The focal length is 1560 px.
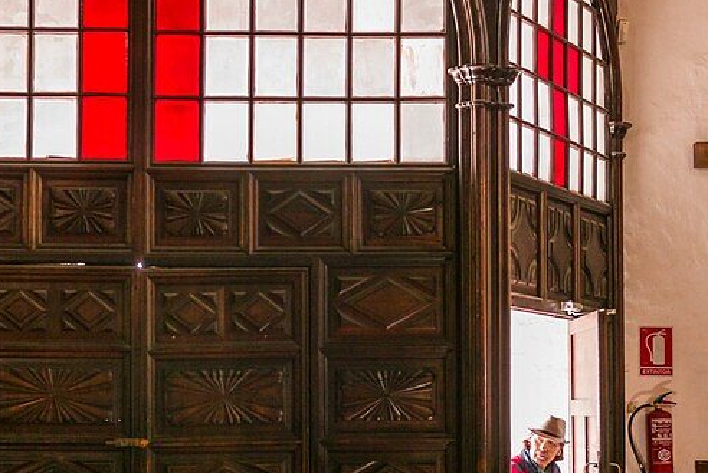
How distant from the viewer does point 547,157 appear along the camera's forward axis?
864 cm

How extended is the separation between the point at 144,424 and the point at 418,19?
247 centimetres

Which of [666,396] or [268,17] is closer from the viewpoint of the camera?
[268,17]

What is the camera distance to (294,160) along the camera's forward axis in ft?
25.8

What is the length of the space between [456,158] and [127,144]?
166 centimetres

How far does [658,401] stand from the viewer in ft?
30.7

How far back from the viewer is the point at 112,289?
7.67m

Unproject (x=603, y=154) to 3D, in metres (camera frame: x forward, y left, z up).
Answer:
(9.33, -1.47, 0.48)

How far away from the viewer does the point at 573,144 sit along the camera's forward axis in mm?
8934

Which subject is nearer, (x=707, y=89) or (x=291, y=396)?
(x=291, y=396)

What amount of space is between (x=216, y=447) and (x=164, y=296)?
79 cm

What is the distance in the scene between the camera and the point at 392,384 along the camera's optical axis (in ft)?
25.5

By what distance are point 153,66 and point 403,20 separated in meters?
1.30

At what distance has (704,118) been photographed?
9.62 meters

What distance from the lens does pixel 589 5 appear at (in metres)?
9.21

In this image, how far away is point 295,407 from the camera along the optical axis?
7.71 m

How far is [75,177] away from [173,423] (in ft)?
4.32

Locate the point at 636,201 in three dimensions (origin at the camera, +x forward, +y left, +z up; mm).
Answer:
(9532, -1698, 206)

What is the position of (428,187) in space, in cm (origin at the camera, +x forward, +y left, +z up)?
(790, -37, 25)

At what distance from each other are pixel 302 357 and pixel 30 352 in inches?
53.0

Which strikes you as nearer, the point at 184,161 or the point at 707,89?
the point at 184,161
